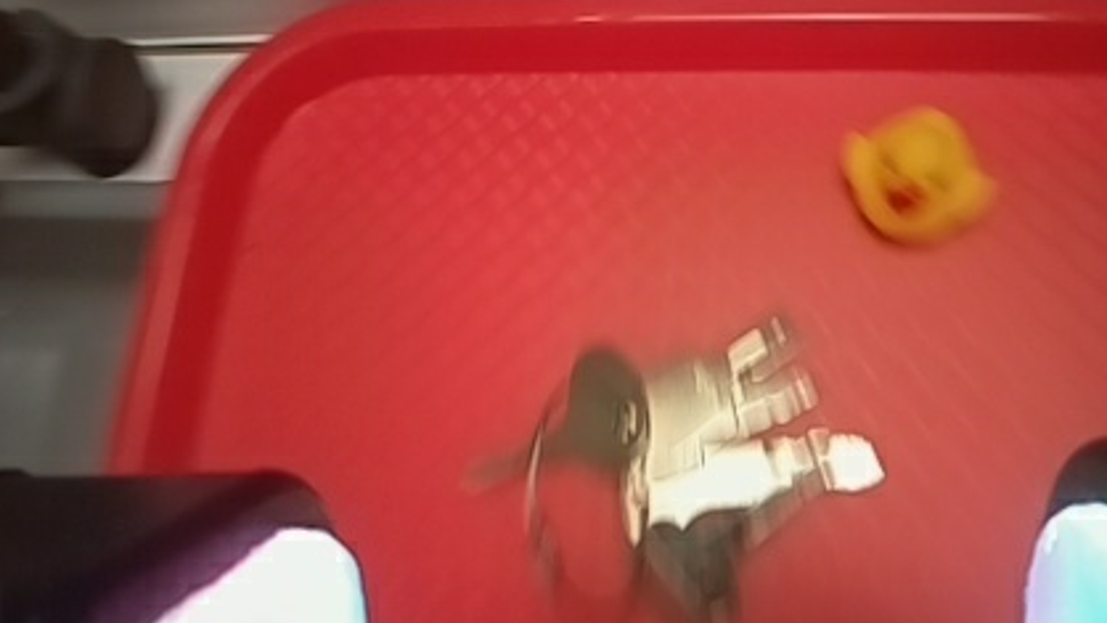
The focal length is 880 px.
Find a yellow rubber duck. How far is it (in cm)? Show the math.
Position in the image: (917, 181)
Endpoints: (858, 206), (969, 150)
Size in the image = √((969 − 858)² + (206 − 150)²) = 124 px
Real size ≈ 3.1 cm
Distance from the camera = focal length × real size ÷ size in the image = 880 × 3.1 ÷ 124 = 22.0 cm
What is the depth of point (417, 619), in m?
0.213
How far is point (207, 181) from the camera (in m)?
0.250
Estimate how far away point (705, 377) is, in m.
0.223
